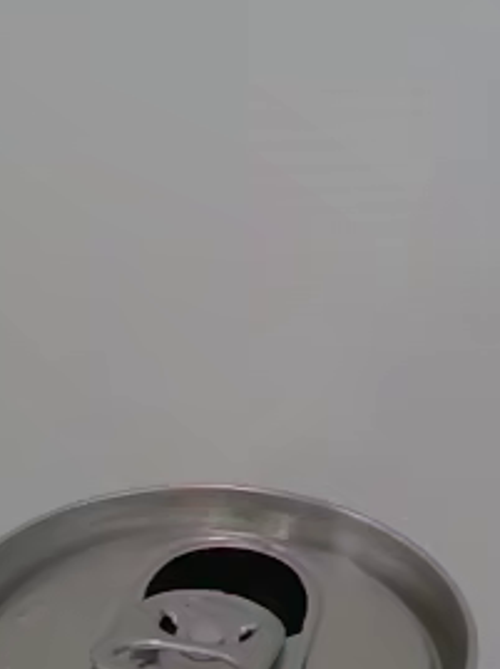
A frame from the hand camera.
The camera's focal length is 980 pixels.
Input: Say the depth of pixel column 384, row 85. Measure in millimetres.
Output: 210 mm
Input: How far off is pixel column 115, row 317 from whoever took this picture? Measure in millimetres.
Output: 228 mm
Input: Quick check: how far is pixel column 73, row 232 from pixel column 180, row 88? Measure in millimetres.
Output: 41 mm
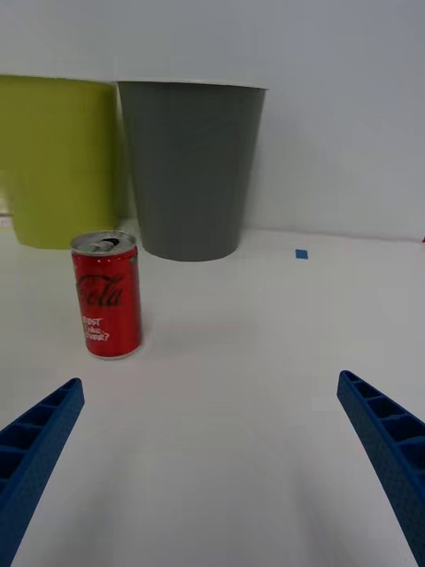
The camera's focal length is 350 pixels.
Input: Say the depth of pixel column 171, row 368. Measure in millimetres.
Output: 305 mm
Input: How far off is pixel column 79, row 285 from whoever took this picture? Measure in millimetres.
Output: 279 mm
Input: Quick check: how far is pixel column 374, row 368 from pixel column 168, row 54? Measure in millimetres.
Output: 534 mm
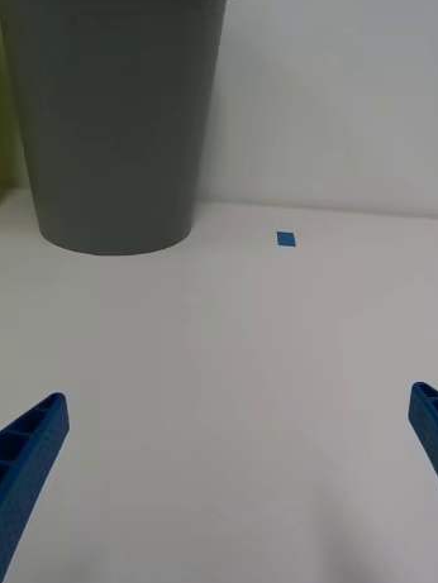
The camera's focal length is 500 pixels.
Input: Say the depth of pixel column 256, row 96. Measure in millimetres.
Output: 562 mm
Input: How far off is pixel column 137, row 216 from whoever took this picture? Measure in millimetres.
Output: 457 mm
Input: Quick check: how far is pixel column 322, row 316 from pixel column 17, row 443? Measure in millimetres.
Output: 297 mm
